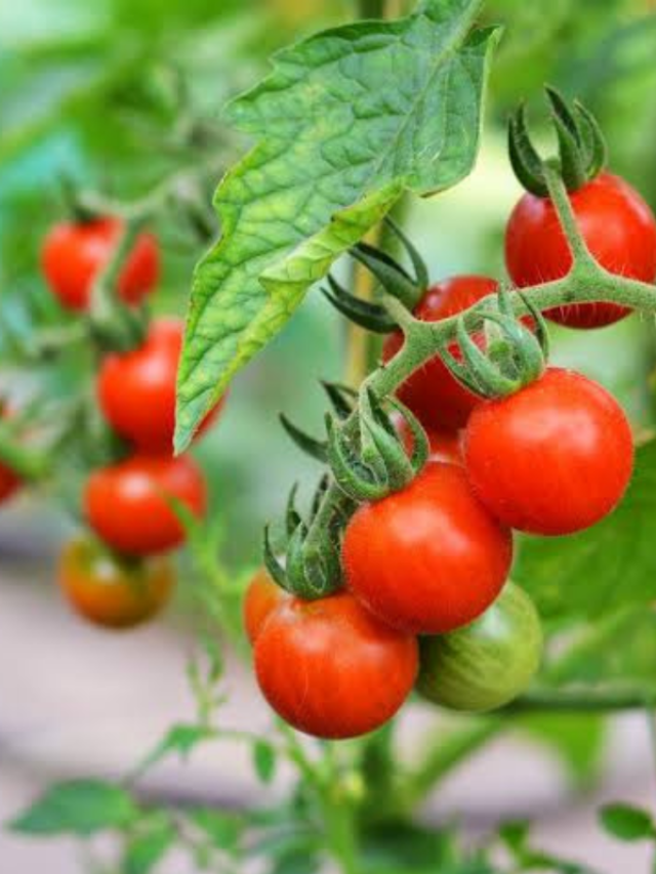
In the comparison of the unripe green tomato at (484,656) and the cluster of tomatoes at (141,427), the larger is the cluster of tomatoes.
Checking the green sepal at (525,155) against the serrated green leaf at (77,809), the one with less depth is the green sepal.
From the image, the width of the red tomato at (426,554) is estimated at 26 mm.
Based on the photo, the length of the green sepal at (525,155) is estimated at 15 mm.
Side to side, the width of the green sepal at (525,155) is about 5 mm.
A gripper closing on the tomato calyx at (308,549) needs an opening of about 13 mm.
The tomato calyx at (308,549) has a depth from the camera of 450 mm.
